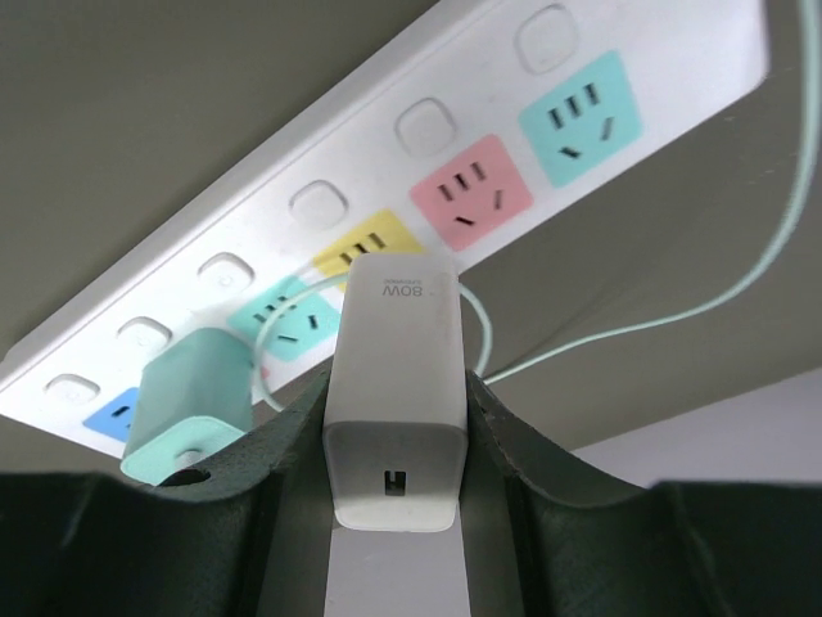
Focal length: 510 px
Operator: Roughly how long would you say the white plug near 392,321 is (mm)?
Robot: 76 mm
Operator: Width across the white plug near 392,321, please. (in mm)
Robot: 31 mm
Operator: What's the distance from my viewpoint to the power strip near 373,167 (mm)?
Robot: 159 mm
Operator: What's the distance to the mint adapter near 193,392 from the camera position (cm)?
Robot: 16.8 cm
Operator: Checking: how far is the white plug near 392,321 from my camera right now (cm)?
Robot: 13.0 cm
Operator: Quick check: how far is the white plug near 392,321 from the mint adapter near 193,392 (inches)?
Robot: 3.2 in
